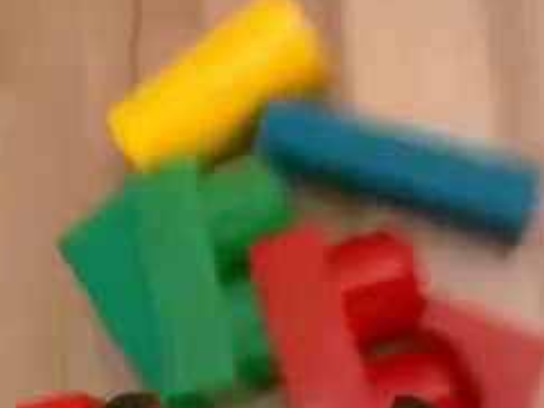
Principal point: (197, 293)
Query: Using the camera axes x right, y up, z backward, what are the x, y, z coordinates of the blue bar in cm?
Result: (4.9, 3.1, -18.0)
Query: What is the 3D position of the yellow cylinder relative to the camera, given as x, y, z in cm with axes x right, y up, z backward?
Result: (0.5, 5.8, -19.6)
